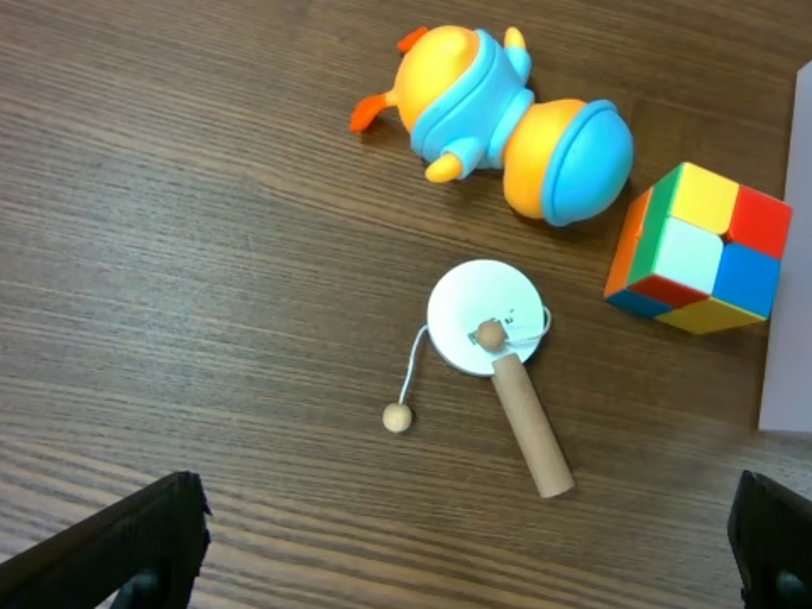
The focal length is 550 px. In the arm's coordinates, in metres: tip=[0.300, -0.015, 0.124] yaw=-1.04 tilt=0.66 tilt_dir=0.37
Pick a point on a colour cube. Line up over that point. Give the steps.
Colour cube: at (694, 273)
Spot straight below the gripper: (425, 450)
Gap right in the image ≈ 0.097 m
Gap up in the image ≈ 0.068 m
Image right, in the arm's axes = (cos(yaw), sin(yaw)) = (cos(-1.04), sin(-1.04)) = (0.506, -0.862)
Image up, in the arm's axes = (-sin(yaw), cos(yaw)) = (0.862, 0.506)
Move = gap right × image right + gap up × image up = 0.097 × (0.506, -0.862) + 0.068 × (0.862, 0.506) = (0.108, -0.049) m
New position = tip + move = (0.300, -0.015) + (0.108, -0.049) = (0.408, -0.064) m
Distance to move = √(0.108² + (-0.049)²) = 0.119 m
Lined up already (within 0.02 m)? 0.119 ≥ 0.02, so no
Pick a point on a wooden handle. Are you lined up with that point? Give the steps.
Wooden handle: at (543, 455)
Spot straight below the gripper: (425, 450)
Gap right in the image ≈ 0.046 m
Gap up in the image ≈ -0.001 m
Image right, in the arm's axes = (cos(yaw), sin(yaw)) = (cos(-1.04), sin(-1.04)) = (0.506, -0.862)
Image up, in the arm's axes = (-sin(yaw), cos(yaw)) = (0.862, 0.506)
Move = gap right × image right + gap up × image up = 0.046 × (0.506, -0.862) + (-0.001) × (0.862, 0.506) = (0.022, -0.040) m
New position = tip + move = (0.300, -0.015) + (0.022, -0.040) = (0.322, -0.055) m
Distance to move = √(0.022² + (-0.040)²) = 0.046 m
Lined up (within 0.02 m)? 0.046 ≥ 0.02, so no
